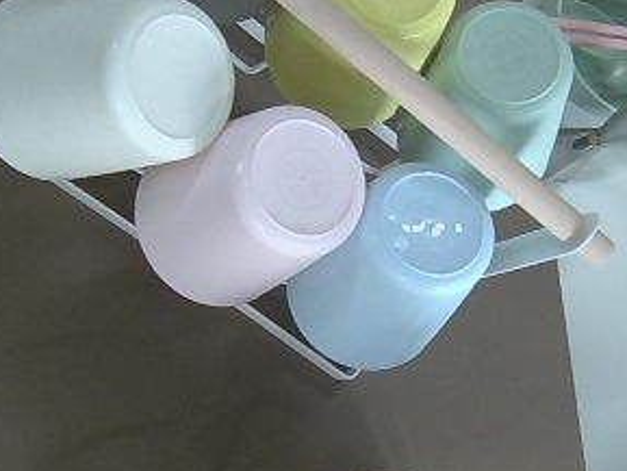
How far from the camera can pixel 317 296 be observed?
40.1 centimetres

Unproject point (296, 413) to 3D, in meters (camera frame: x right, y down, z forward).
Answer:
(-0.009, 0.094, 0.530)

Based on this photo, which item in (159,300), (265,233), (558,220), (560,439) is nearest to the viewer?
(265,233)

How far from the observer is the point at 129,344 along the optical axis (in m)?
0.508

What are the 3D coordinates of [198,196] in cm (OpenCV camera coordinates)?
(-3.9, -1.3, 35.3)

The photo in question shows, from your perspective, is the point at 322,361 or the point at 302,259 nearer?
the point at 302,259

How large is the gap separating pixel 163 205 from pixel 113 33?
0.064 meters

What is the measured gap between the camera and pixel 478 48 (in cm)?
40.5

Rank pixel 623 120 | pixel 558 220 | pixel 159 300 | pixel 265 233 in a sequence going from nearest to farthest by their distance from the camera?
pixel 265 233, pixel 558 220, pixel 159 300, pixel 623 120

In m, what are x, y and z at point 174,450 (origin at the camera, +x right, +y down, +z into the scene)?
(-0.070, 0.108, 0.505)

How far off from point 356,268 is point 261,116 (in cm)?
6.8

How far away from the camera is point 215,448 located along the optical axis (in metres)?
0.513

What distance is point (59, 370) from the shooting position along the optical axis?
0.494 meters

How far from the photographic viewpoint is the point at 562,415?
580 mm

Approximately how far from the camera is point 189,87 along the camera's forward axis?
1.121 feet

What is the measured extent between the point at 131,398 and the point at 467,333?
0.192 metres

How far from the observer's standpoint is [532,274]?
58.9 cm

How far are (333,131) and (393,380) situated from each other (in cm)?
22.4

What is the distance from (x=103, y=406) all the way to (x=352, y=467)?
0.136 metres

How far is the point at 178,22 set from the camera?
33.8 cm

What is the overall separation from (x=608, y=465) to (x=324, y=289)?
1.267 ft

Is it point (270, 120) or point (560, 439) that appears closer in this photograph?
point (270, 120)
